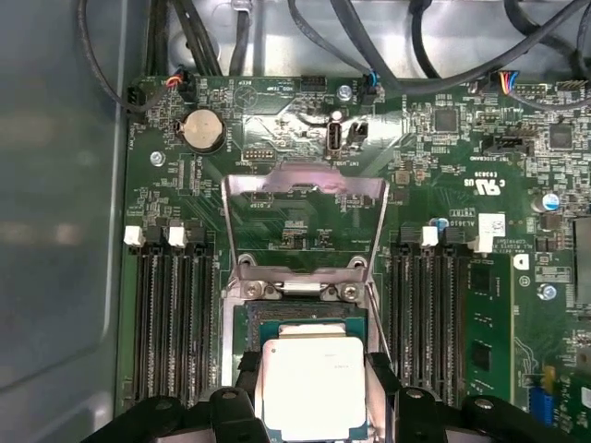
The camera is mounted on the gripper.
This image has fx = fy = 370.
> Depth estimate for the cpu cover seen at 307,176, please.
1. 0.096 metres
2. 0.184 metres
2. 0.184 metres
> Depth estimate for point 212,88, please.
1. 0.188 metres
2. 1.940 metres
3. 0.891 metres
4. 0.409 metres
1. 0.188 metres
> Depth estimate for point 138,101, please.
1. 0.264 metres
2. 0.180 metres
2. 0.180 metres
> Depth estimate for point 284,317, please.
1. 0.111 metres
2. 0.231 metres
3. 0.160 metres
4. 0.077 metres
3. 0.160 metres
> Depth estimate for point 520,19, please.
1. 0.118 metres
2. 0.175 metres
2. 0.175 metres
> Depth estimate for point 488,77, please.
1. 0.585 metres
2. 0.263 metres
3. 0.177 metres
4. 0.392 metres
3. 0.177 metres
> How far away does point 298,355 sit from the point where this was shot?
1. 0.153 metres
2. 0.234 metres
1. 0.153 metres
